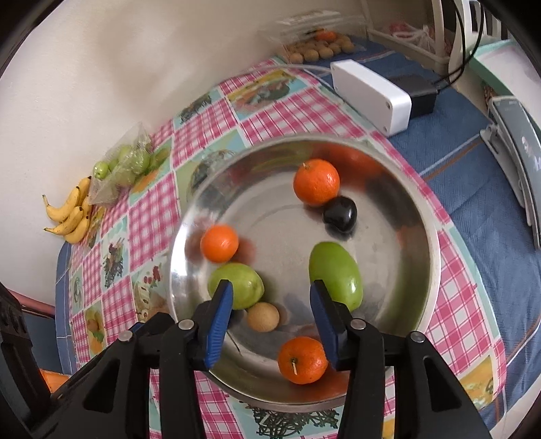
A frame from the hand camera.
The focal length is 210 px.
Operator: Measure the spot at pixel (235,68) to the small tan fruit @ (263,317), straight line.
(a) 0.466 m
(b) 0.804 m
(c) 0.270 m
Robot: a
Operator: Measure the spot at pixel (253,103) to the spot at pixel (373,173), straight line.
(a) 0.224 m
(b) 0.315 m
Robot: a
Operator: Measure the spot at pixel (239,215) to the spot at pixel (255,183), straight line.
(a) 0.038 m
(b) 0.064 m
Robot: a
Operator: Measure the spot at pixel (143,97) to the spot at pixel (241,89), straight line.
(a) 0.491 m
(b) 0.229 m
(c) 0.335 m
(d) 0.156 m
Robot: b
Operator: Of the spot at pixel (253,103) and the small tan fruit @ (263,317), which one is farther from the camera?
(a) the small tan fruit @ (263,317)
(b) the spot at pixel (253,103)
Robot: b
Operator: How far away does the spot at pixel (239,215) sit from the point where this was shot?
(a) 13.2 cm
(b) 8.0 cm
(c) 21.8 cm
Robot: c
